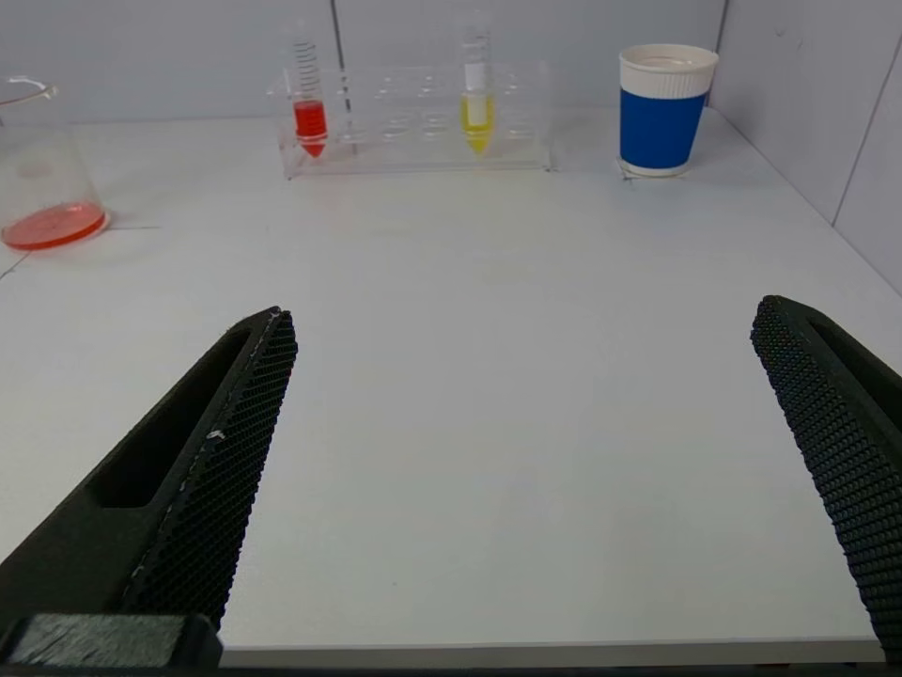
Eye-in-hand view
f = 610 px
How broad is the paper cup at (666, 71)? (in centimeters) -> 6.2
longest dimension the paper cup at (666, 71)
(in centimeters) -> 10.9
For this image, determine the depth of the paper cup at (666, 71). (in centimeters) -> 45.9
